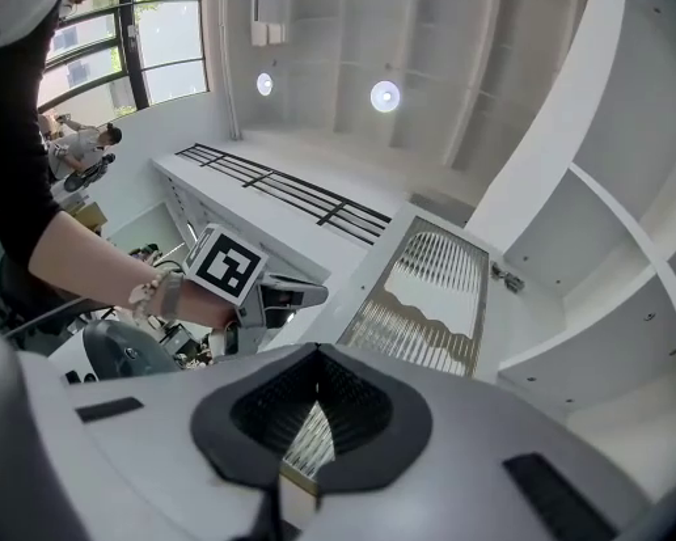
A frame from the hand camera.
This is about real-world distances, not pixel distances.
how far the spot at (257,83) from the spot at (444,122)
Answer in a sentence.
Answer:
The vector from the spot at (257,83) to the spot at (444,122) has a length of 14.3ft.
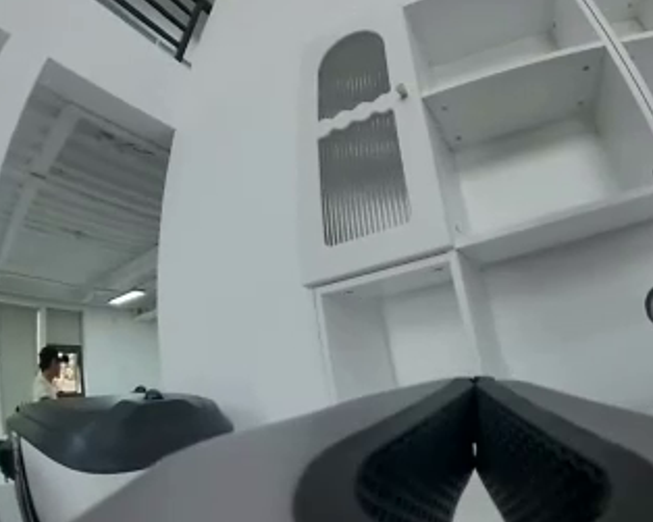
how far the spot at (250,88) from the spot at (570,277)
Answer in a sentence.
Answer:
The vector from the spot at (250,88) to the spot at (570,277) has a length of 4.6ft.
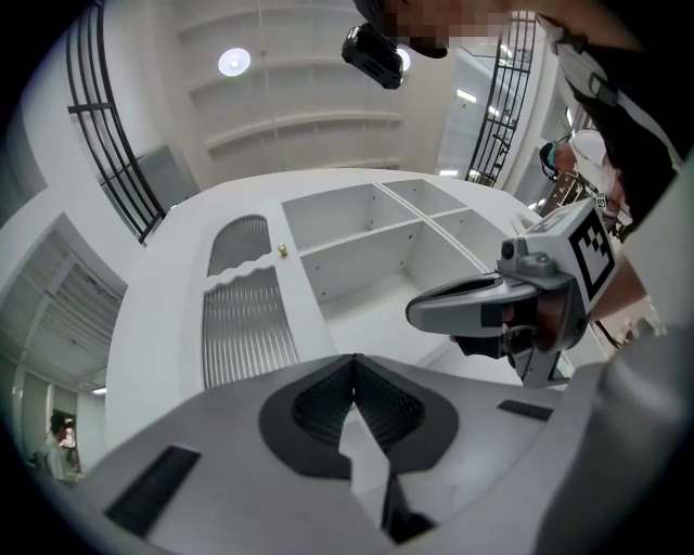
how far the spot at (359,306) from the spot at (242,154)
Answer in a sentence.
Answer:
The vector from the spot at (359,306) to the spot at (242,154) has a length of 14.5ft.
